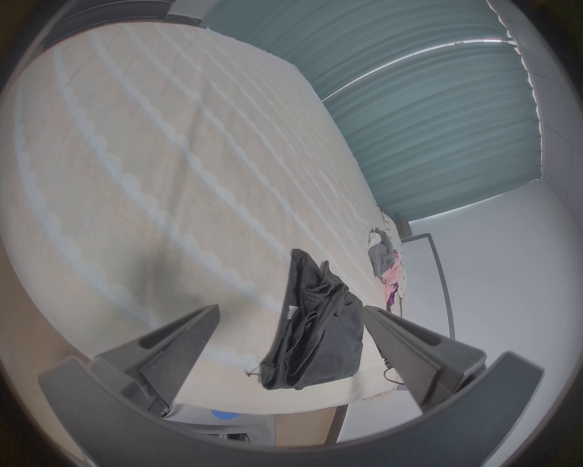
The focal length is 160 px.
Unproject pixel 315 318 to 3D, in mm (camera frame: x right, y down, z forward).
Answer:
(33, 119, 203)

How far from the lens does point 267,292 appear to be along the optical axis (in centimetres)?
19.8

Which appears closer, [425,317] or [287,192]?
[287,192]

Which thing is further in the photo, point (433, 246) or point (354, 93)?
point (433, 246)

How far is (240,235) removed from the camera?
190 mm

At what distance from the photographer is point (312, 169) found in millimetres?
408

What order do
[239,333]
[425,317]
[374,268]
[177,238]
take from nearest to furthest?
1. [177,238]
2. [239,333]
3. [374,268]
4. [425,317]

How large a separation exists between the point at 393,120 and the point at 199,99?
64.37 inches

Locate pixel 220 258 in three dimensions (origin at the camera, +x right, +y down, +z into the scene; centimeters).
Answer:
(-7.7, 2.7, 16.2)

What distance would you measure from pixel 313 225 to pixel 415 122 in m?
1.627

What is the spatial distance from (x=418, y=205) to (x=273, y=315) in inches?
84.93

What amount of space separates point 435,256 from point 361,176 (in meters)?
1.215

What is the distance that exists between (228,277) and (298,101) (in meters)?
0.703

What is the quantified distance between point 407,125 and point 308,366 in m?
1.805

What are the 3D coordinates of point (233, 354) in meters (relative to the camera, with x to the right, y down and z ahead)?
(-0.061, 0.129, 0.137)

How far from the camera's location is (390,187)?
158.1cm

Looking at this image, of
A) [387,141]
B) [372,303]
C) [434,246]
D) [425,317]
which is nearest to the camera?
[372,303]

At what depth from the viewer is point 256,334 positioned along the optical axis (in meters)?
0.166

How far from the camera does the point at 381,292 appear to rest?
27.67 inches

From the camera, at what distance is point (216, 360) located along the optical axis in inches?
4.77

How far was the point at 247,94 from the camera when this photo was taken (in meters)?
0.273

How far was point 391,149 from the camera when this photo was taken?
1.282 m

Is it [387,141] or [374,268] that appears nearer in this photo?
[374,268]
